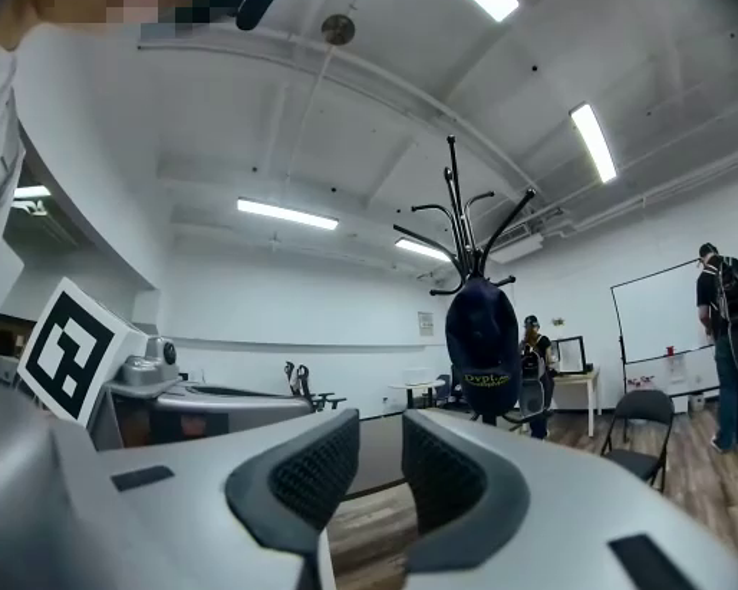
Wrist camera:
* **camera-to-spot at (x=386, y=119) distance (feet):** 6
* **closer to camera (the spot at (x=399, y=409) vs the spot at (x=289, y=355)):** spot at (x=289, y=355)
* **depth margin the spot at (x=415, y=270) over the spot at (x=475, y=457) (feet):** 15
* **the spot at (x=521, y=310) camera range (feet):** 11
* **distance from camera to the spot at (x=379, y=342) (feet):** 13
* **range the spot at (x=399, y=409) to the spot at (x=289, y=355) (feet):** 8
